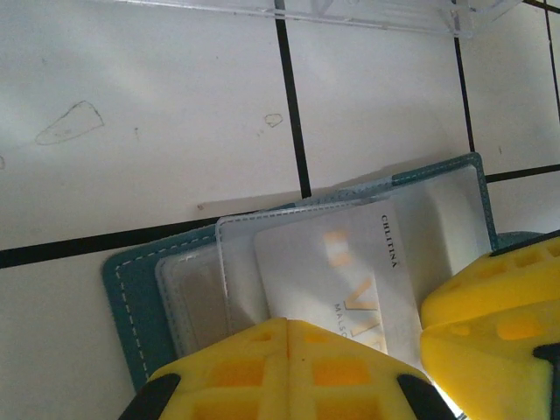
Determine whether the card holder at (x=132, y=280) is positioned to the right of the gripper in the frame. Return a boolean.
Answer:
False
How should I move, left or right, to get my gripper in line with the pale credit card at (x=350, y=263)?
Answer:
Right.
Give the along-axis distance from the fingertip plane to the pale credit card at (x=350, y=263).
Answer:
~2.3 cm.
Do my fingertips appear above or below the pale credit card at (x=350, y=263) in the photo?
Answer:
Below.
